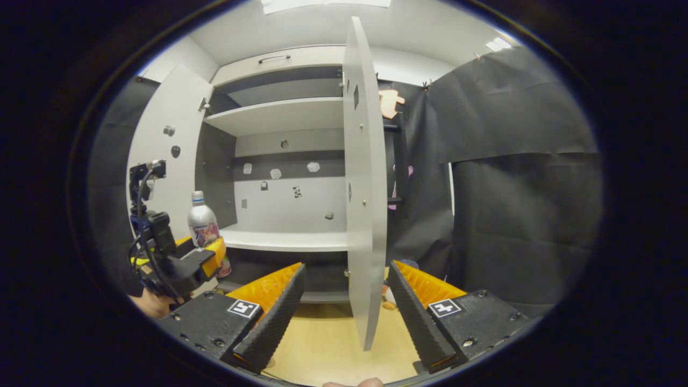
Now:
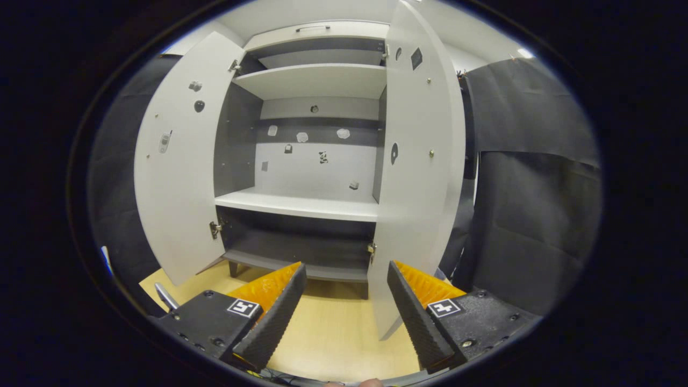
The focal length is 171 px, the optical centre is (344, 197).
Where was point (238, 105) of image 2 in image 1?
[212, 145]
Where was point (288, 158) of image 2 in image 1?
[265, 195]
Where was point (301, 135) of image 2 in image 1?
[274, 172]
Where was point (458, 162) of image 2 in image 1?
[380, 213]
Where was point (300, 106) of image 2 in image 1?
[271, 142]
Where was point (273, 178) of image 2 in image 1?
[253, 215]
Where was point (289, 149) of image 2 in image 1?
[265, 186]
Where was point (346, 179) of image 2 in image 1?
[321, 211]
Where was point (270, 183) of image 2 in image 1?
[250, 219]
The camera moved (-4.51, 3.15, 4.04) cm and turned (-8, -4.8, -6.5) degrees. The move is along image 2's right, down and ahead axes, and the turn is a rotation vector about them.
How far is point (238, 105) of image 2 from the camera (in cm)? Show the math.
Same point in image 1: (212, 145)
Lens distortion: too large to triangulate
Depth ≈ 41.9 cm
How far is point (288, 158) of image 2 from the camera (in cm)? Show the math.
Same point in image 1: (265, 195)
Lens distortion: too large to triangulate
Depth ≈ 62.0 cm
